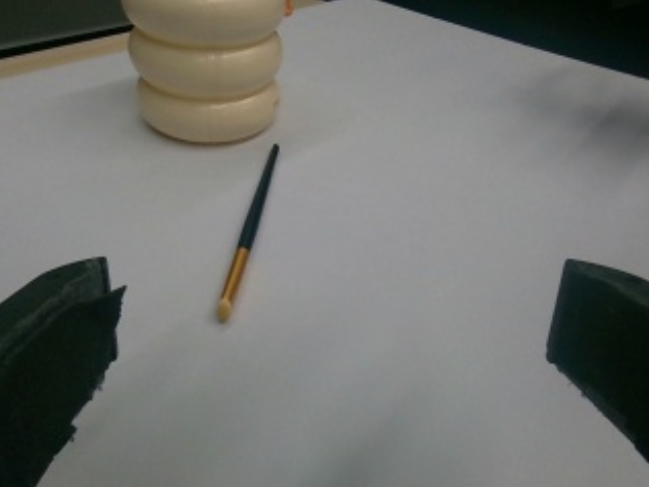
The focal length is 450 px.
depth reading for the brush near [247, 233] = 23.7 centimetres
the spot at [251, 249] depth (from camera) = 23.8 centimetres
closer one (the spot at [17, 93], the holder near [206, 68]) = the holder near [206, 68]
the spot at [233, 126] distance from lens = 29.6 centimetres
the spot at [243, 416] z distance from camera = 17.1 centimetres
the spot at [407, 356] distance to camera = 20.4 centimetres
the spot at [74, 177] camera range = 26.2 centimetres
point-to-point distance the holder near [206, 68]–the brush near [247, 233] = 10.8 centimetres
